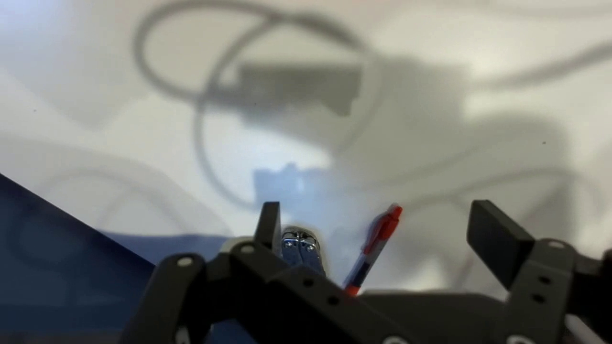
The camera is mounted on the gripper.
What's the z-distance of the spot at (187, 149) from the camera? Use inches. 10.6 in.
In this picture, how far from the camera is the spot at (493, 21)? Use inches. 8.7 in.
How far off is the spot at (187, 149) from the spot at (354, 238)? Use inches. 6.1 in.
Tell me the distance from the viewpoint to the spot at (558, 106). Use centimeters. 24.5 cm.
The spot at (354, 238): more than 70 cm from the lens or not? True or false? False.
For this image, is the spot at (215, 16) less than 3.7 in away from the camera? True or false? False.
